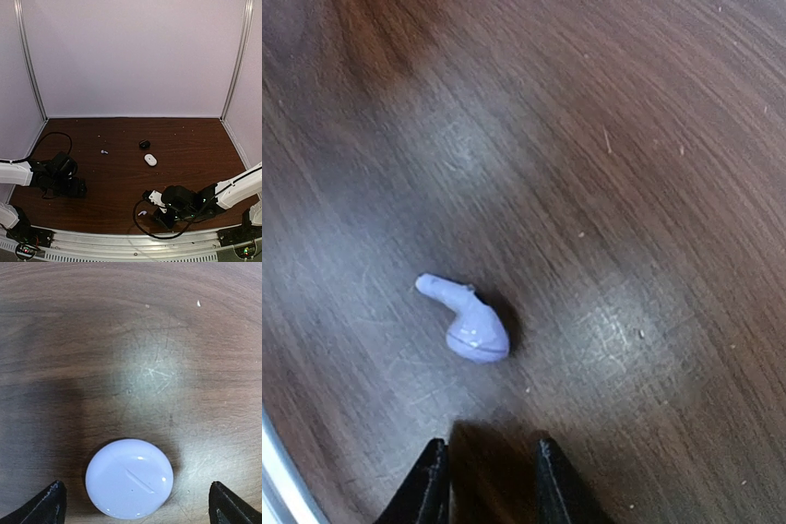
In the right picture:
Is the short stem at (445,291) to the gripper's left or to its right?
Left, judging by the image.

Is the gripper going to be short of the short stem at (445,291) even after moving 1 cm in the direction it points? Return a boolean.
true

